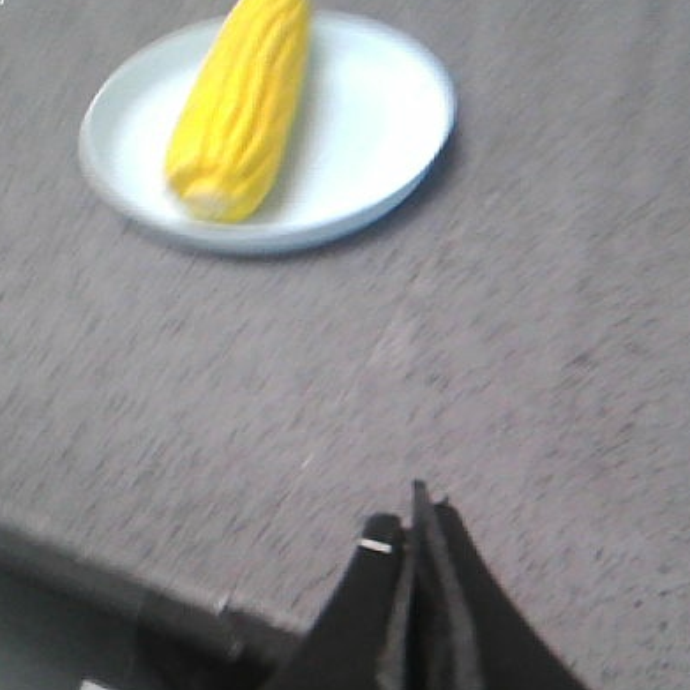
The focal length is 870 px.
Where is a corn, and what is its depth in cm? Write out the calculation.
Position in the image: (235, 124)
Edges: (200, 73), (294, 112)
Size in pixels = √((294 − 200)² + (112 − 73)²) = 102 px
Actual size ≈ 4.8 cm
Distance from the camera = focal length × actual size / size in pixels = 870 × 4.8 / 102 = 40.9 cm
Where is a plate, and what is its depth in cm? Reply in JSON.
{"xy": [376, 113], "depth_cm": 47.7}
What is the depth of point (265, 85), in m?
0.42
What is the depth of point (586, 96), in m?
0.49
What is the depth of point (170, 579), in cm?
29.9
